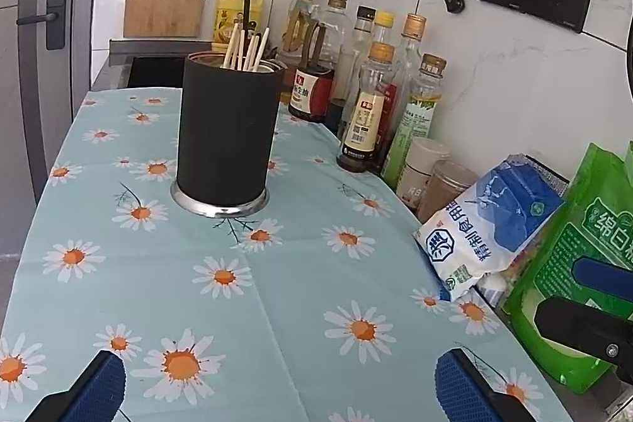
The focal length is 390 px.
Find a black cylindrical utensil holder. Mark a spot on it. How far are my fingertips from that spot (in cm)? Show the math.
Where the fingertips would meet: pixel (282, 347), depth ≈ 13.1 cm
Black cylindrical utensil holder: pixel (227, 140), depth ≈ 38.4 cm
Ahead = object depth - fingertip depth = 38.4 - 13.1 = 25.3 cm
Right of the fingertips ≈ -5.7 cm
Down from the fingertips ≈ -14.3 cm
Straight-line distance = √(ahead² + right² + down²) = √(25.3² + (-5.7)² + (-14.3)²) = 29.6 cm
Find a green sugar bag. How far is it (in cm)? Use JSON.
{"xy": [592, 208], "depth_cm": 27.9}
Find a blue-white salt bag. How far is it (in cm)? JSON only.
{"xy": [483, 222], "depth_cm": 39.1}
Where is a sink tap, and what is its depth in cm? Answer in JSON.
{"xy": [247, 5], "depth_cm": 99.7}
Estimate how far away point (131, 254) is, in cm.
35.7
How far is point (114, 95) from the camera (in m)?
0.721
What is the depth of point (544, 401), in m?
0.283
